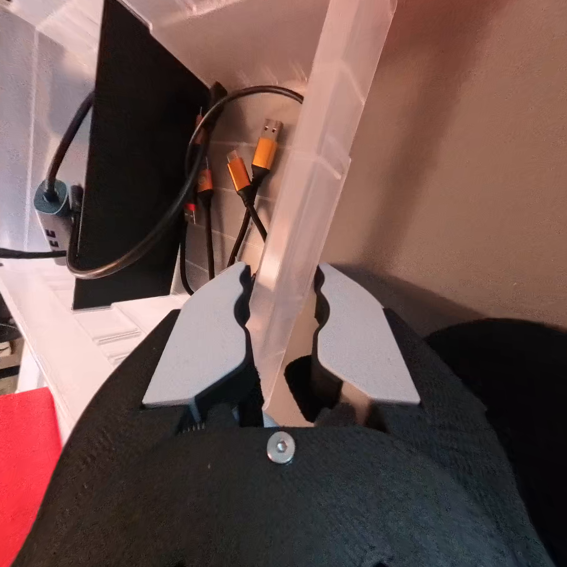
[request] Work out how far the surface at (57, 437) is from the black panel near (135, 172). A rough figure will do.
[reply] 63 centimeters
[request] Work out how far the brown tabletop near (460, 184) is from the grey hub near (53, 208). A rough figure will do.
[reply] 26 centimeters
[request] Work out how far the surface at (363, 162) is from the surface at (162, 227). A rough figure will do.
[reply] 13 centimeters
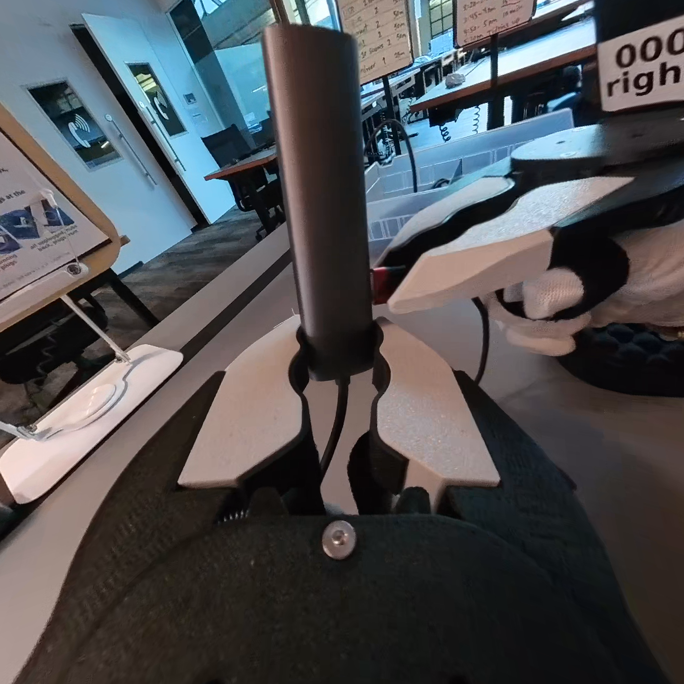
[request] Work out how far the red plug near (381, 283) is from the hub near (320, 192). A rough figure will do.
[reply] 4 centimeters
[request] Work out how far the surface at (201, 177) is from the surface at (20, 564). A rough figure will do.
[reply] 540 centimeters
[request] Work out how far the surface at (127, 413) is from the surface at (595, 396). A rough figure will do.
[reply] 48 centimeters
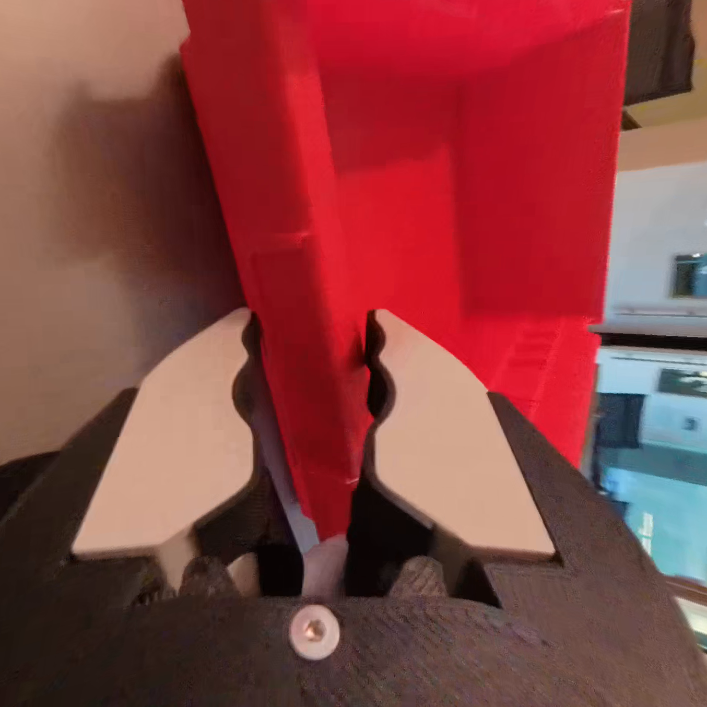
[request] Work out how far the surface at (501, 196) is from the red bin near (437, 113). A rough figure will do.
[reply] 9 centimeters
[request] Work out how far the surface at (334, 554) is from the surface at (207, 75). A rough figure will do.
[reply] 14 centimeters
[request] Work out how far the surface at (0, 110) is from the surface at (571, 267). A rough figure will do.
[reply] 34 centimeters
